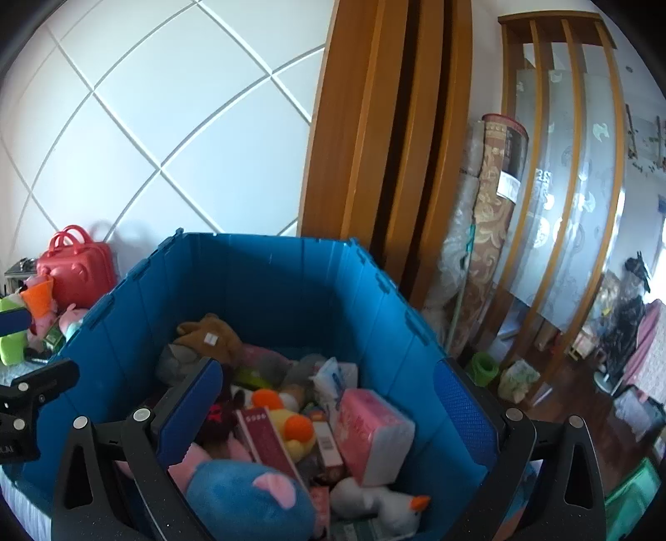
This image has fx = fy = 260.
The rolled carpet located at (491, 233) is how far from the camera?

0.807 metres

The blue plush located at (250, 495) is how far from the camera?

0.120 metres

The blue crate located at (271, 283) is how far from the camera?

0.573 metres

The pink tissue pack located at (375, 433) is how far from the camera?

0.225 metres

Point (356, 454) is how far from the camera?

0.240 metres

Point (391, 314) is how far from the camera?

0.341 metres

